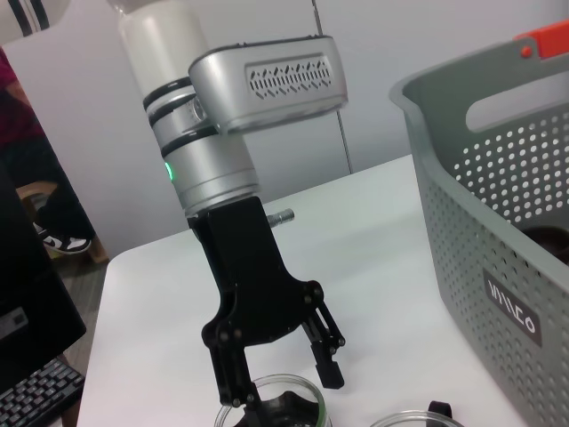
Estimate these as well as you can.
Along the camera's optical axis, how much farther is the cup at (276,411) than pixel (530,316)? Use millimeters.
Answer:
92 millimeters
depth of pixel (343,234)
Use millimeters.
Answer:
602 millimeters
What's the z-distance of pixel (446,275) from the camera? Use millimeters.
Answer:
407 millimeters
Guess how far pixel (499,32) is from the lens. Use millimeters.
Answer:
729 millimeters
Let me know whether pixel (320,268) is farther from the camera than 240 millimeters.
Answer:
yes
how far away is pixel (505,305) from the camera in this shot
Use millimeters.
Answer:
309 millimeters
Give me the direct distance from pixel (343,234) to the cup at (276,411). Use millimeters.
Answer:
264 millimeters
Pixel (377,275) is how far from the camera? Use millimeters.
Answer:
520 millimeters
